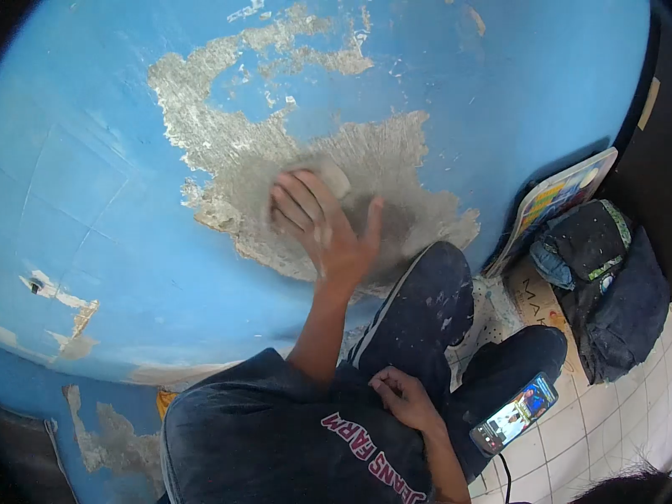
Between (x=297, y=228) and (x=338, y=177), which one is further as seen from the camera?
(x=297, y=228)

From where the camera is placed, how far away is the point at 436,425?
31.2 cm

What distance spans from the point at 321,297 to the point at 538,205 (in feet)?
1.531

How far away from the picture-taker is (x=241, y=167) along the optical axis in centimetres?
22.7

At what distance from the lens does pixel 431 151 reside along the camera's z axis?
0.280 meters

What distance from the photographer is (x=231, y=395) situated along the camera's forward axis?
0.219 m

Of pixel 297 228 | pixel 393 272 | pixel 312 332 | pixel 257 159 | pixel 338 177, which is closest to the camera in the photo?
pixel 257 159

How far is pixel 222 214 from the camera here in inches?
10.67

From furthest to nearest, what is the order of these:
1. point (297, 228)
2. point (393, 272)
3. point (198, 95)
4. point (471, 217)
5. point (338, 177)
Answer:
point (393, 272) → point (471, 217) → point (297, 228) → point (338, 177) → point (198, 95)

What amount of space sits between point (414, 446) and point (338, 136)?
0.444 m

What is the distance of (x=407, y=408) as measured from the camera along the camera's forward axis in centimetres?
33.9

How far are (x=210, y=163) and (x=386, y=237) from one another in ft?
0.992

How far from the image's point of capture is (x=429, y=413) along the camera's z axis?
32.6 centimetres

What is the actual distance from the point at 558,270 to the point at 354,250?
0.478 m

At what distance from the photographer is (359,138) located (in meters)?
0.240

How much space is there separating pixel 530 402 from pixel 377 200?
412 millimetres

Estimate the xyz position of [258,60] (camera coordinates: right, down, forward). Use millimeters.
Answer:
(-58, -139, 144)

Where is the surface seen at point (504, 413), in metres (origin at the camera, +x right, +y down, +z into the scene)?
(0.269, 0.264, 0.289)

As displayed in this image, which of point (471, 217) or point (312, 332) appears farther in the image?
point (471, 217)

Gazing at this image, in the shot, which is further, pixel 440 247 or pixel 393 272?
pixel 393 272

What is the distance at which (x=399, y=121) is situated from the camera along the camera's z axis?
23.1 cm

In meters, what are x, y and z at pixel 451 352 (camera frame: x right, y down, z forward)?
(0.405, 0.354, 0.796)

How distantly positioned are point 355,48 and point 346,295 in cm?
28.7
